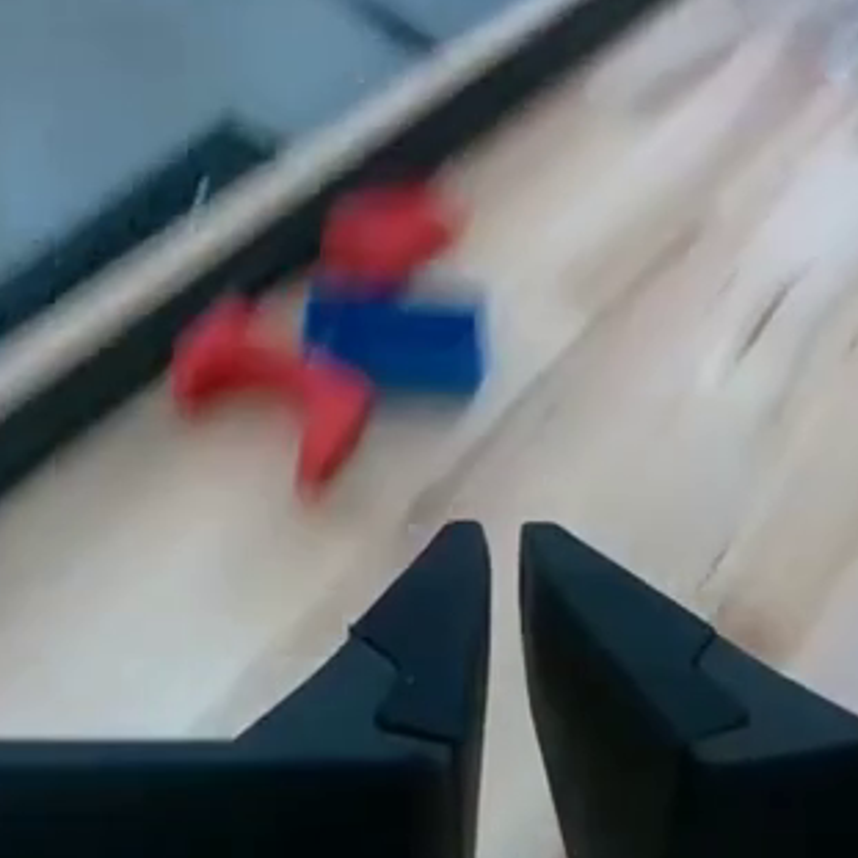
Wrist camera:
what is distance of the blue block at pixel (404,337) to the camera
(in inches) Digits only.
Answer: 12.6
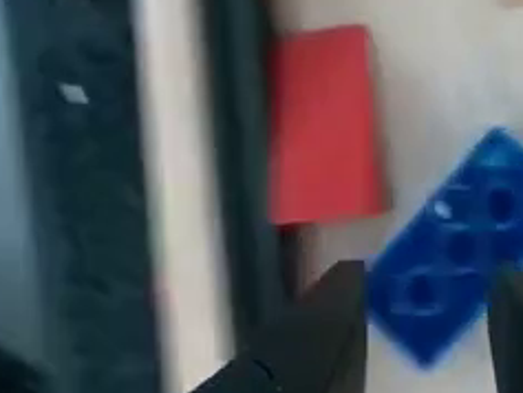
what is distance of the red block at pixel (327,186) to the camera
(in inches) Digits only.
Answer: 8.0
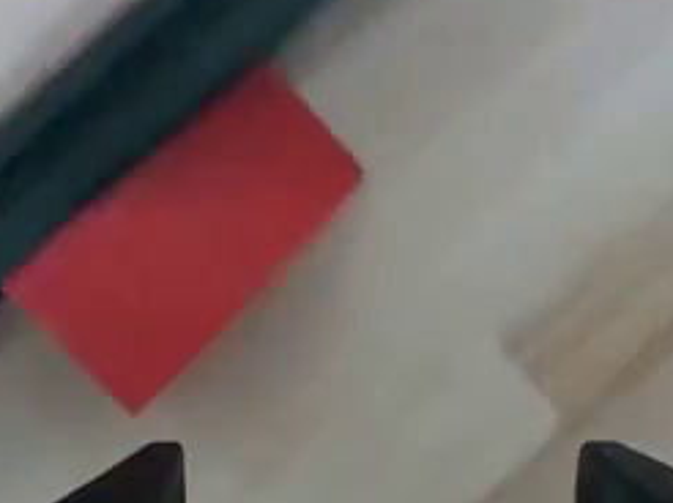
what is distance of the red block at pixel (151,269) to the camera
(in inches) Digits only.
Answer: 5.9
